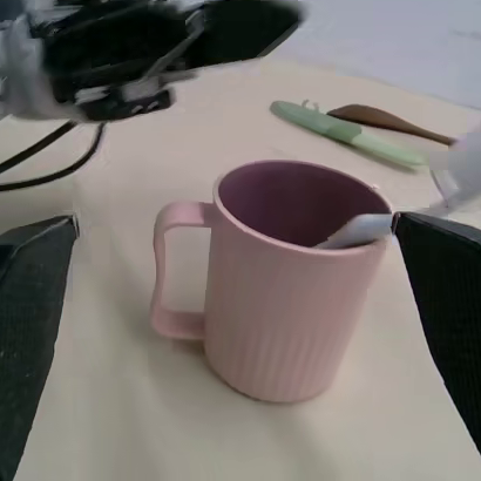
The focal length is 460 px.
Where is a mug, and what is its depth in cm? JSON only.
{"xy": [288, 279], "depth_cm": 18.4}
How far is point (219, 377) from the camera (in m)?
0.231
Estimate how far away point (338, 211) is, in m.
0.233
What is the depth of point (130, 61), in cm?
20.3
